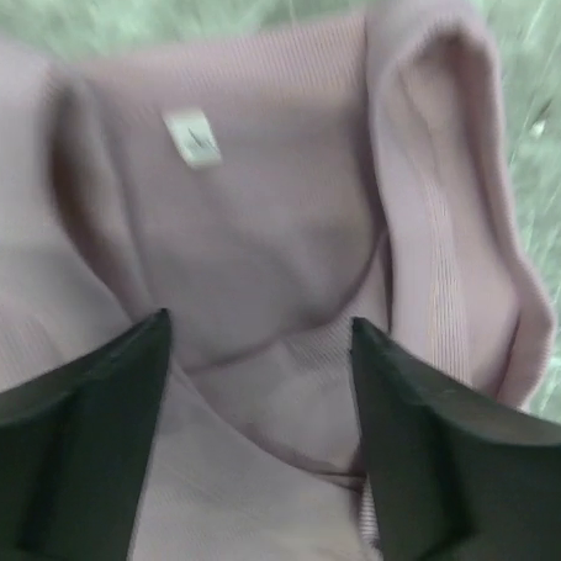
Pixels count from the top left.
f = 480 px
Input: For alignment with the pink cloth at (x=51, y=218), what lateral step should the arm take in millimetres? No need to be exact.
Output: 50 left
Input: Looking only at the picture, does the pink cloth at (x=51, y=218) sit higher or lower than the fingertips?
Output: higher
